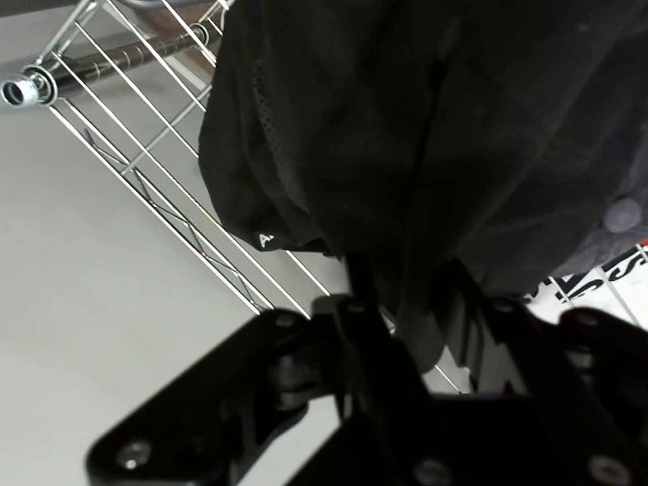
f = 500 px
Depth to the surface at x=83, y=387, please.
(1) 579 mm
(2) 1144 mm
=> 1
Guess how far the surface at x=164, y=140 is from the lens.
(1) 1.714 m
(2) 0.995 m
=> 2
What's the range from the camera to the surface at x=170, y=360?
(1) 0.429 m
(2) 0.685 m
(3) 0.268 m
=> 2
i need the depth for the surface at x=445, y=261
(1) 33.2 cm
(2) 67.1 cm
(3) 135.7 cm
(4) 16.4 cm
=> 4
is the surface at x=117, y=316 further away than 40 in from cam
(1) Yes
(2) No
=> 2
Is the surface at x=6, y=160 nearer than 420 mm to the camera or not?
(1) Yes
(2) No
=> 2
